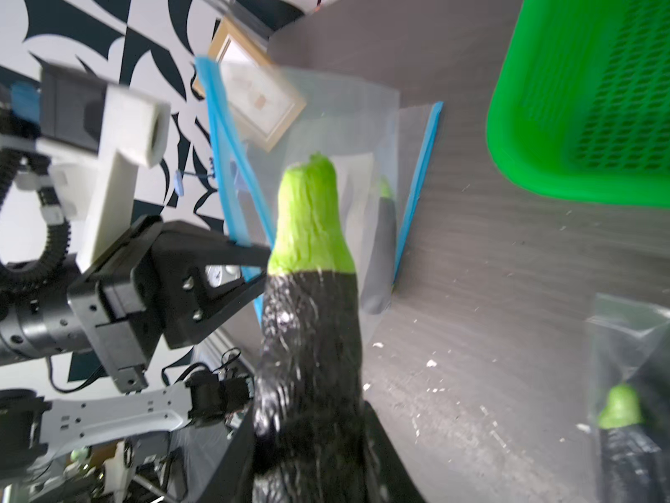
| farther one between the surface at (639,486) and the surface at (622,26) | the surface at (622,26) |
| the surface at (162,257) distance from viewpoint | 14.8 cm |
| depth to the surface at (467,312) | 33.3 cm |
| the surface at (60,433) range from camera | 33.3 cm |
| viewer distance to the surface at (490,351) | 31.4 cm |
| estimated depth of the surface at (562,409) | 27.0 cm |
